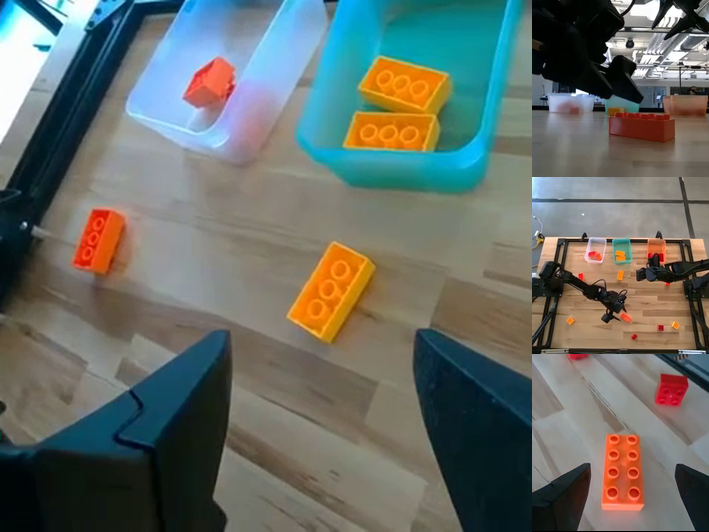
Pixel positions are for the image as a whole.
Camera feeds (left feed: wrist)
jaw tips to the yellow-orange block at (331, 290) forward along the approach axis: 22.3 centimeters.
the yellow-orange block at (331, 290) offset from gripper (L/R): Right: 2.4 centimeters.
